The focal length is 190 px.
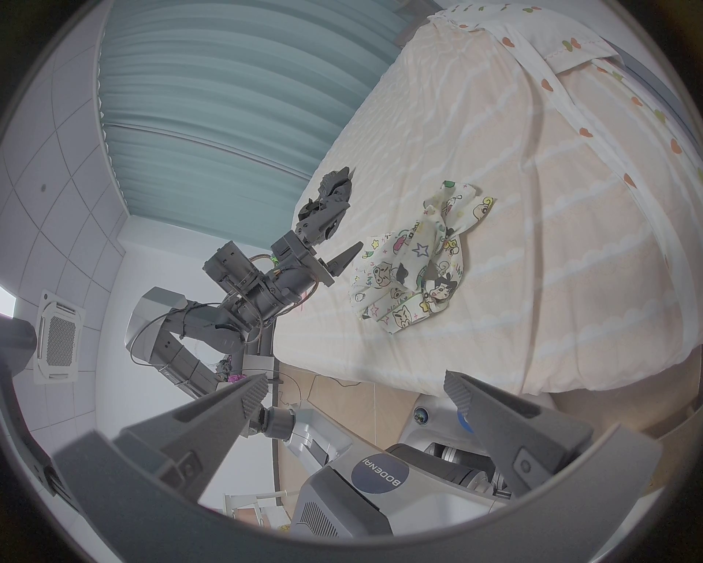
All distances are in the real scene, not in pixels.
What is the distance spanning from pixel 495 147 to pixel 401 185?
0.797ft

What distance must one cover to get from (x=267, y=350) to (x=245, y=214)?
1.886m

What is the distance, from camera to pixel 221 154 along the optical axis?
136.8 centimetres

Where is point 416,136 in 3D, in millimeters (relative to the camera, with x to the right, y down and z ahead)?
(169, -374, 401)

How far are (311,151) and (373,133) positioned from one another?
3.530 ft

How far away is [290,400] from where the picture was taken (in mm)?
2166

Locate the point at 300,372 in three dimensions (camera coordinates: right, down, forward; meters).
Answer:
(-0.613, 1.092, 2.117)

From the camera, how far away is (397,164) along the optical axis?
46.4cm

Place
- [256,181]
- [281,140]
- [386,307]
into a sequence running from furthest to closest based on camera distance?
[256,181], [281,140], [386,307]

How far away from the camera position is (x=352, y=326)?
1.629 feet

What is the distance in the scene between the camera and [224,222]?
7.335 ft

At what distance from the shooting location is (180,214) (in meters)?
1.980

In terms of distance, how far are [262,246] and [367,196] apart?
2661 millimetres

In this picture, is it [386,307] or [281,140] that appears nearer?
[386,307]

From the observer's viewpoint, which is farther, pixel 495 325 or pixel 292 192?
pixel 292 192

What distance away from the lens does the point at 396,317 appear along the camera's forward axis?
33.8 centimetres

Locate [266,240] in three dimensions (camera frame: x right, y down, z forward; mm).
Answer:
(-1277, -615, 2673)

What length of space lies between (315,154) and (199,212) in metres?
1.770

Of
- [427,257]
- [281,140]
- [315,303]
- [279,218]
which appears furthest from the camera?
[279,218]

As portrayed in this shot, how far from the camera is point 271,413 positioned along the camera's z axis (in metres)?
0.396

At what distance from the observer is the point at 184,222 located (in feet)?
6.981

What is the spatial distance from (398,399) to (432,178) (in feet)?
3.388

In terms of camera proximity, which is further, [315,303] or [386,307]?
[315,303]
